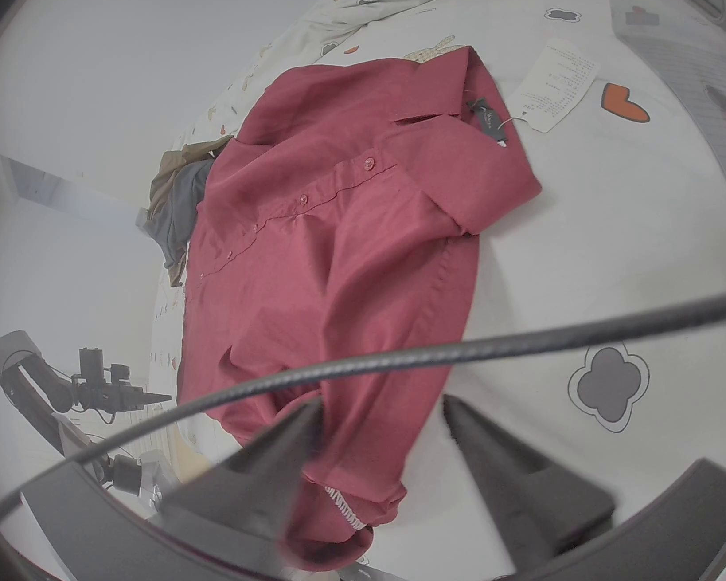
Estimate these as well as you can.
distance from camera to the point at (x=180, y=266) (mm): 589
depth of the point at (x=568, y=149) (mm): 98
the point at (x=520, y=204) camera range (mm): 104
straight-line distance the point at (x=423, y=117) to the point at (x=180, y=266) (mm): 742
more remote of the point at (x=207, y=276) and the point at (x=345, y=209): point at (x=207, y=276)
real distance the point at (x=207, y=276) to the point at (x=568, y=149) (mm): 489
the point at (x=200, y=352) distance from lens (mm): 338
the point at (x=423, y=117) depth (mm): 146
